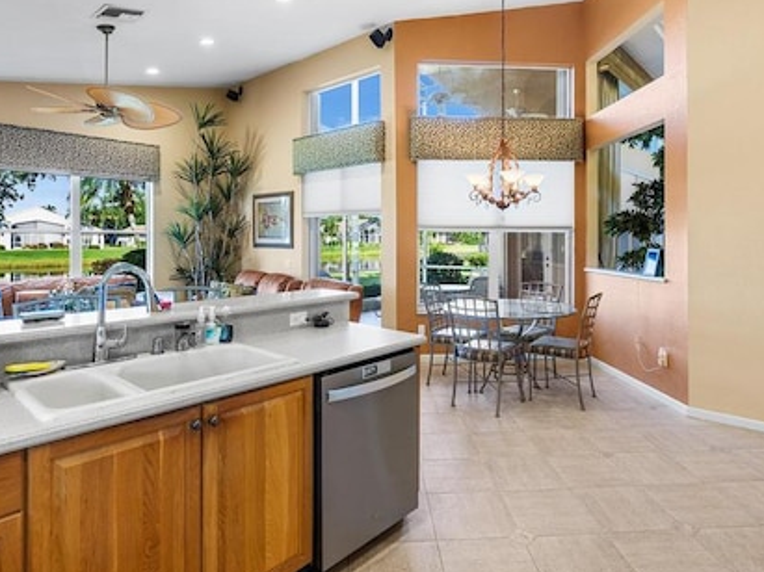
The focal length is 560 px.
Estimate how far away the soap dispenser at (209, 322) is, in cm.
239.5
